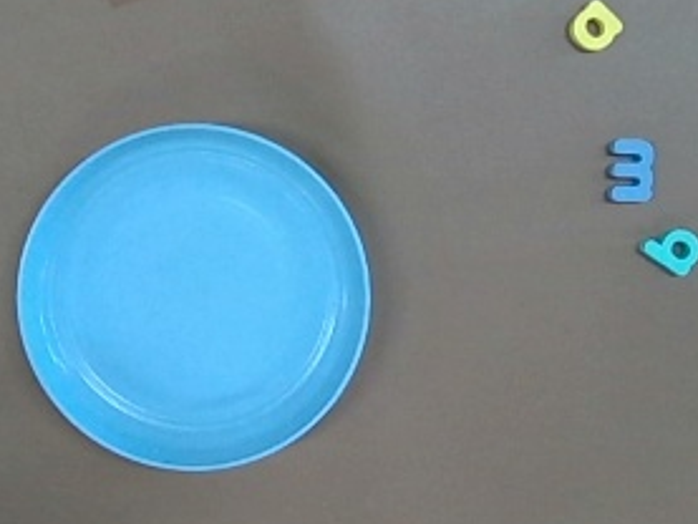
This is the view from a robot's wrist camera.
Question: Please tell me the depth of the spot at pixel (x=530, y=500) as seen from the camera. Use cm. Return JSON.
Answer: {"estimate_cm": 61}

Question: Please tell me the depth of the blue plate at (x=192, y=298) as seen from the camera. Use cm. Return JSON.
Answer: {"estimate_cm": 56}

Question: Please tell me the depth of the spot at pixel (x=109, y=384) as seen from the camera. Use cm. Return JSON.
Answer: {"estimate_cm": 56}

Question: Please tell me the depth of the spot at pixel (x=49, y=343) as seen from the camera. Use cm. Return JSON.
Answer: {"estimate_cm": 55}

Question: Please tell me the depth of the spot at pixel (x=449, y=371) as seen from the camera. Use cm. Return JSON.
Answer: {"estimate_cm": 59}

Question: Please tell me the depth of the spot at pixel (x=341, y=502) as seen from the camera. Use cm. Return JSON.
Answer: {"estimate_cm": 59}

